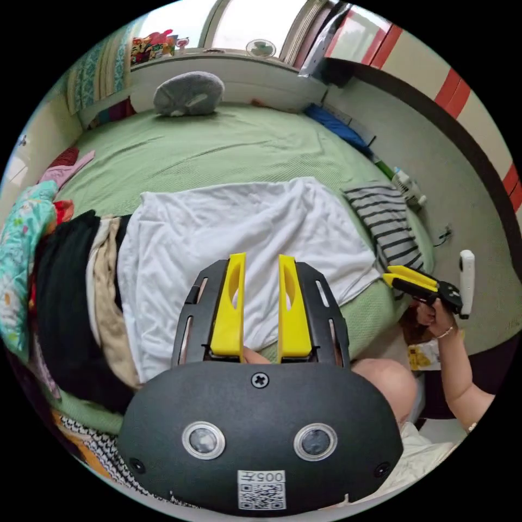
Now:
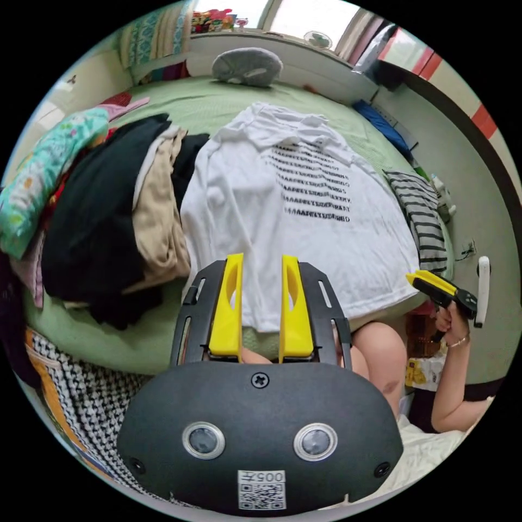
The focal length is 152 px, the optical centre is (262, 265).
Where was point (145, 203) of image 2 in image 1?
[105, 341]
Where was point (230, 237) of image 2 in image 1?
hidden
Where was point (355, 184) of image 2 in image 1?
[311, 224]
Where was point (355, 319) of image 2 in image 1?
hidden
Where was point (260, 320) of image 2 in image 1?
hidden
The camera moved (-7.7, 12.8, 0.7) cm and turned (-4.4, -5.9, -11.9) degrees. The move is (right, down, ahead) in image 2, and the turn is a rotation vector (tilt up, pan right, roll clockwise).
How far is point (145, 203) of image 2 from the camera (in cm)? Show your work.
In image 1: (105, 341)
Lens distortion: too large to triangulate
Estimated depth ≈ 14.8 cm
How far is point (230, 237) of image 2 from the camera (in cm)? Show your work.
In image 1: hidden, so can't triangulate
Estimated depth ≈ 23.1 cm
